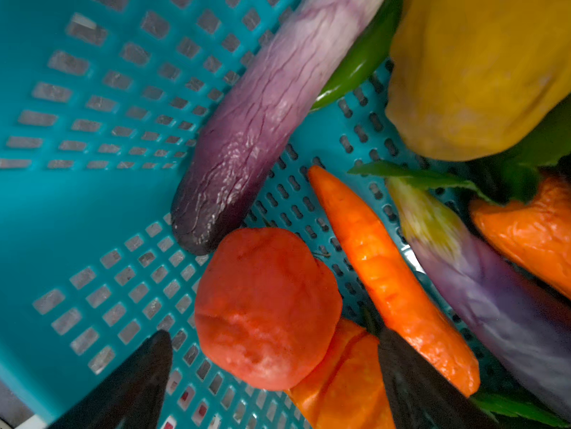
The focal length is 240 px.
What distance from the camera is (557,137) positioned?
0.081m

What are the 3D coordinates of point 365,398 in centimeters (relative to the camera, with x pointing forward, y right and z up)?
(12.0, 3.8, -8.2)

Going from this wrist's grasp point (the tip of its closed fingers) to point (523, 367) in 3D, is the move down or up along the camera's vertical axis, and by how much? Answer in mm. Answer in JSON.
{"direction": "down", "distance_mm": 18}

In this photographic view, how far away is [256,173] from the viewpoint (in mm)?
113

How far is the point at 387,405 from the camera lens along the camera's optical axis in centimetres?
12.1

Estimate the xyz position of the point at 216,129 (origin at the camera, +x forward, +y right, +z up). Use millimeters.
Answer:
(103, -30, 35)

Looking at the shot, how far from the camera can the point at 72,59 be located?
60mm

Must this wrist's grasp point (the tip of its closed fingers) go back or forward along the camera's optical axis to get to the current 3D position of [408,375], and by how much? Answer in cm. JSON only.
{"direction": "back", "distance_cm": 2.3}

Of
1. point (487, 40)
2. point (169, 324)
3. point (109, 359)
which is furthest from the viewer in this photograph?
point (169, 324)

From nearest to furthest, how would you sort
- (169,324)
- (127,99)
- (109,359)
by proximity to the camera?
1. (127,99)
2. (109,359)
3. (169,324)

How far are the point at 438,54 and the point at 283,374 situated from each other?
11.4 centimetres

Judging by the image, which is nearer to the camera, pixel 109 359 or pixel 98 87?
pixel 98 87

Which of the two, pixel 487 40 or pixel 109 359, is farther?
pixel 109 359

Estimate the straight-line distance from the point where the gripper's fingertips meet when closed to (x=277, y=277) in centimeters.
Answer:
2.4

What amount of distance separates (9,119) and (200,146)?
6.0cm

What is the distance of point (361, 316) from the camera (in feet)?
0.551

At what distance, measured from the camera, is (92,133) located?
0.085 m

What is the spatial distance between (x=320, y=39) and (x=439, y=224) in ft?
0.291

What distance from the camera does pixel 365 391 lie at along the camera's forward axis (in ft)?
0.395

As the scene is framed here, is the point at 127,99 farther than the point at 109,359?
No

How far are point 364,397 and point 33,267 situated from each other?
0.156 m

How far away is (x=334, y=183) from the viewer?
5.07 inches

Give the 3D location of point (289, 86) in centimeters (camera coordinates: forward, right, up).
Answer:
(9.1, 0.2, 4.6)

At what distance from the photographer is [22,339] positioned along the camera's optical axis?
8.6 centimetres

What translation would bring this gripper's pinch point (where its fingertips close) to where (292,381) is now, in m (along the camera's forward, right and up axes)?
(0.008, 0.008, -0.018)

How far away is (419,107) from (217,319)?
103 millimetres
